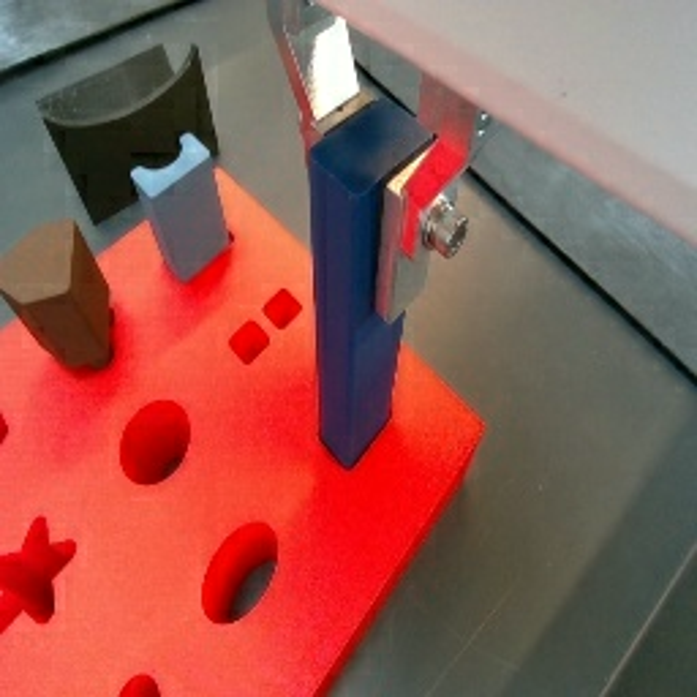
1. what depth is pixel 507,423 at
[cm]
Roughly 27.4 cm from the viewpoint.
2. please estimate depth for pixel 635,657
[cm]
It's roughly 21.3 cm from the lens.
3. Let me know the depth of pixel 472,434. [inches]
About 8.6 in from the camera.
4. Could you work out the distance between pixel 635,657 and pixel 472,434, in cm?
That's roughly 11.7 cm.
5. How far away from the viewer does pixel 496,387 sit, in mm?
285 mm, roughly.
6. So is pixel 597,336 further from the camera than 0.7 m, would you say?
Nope.
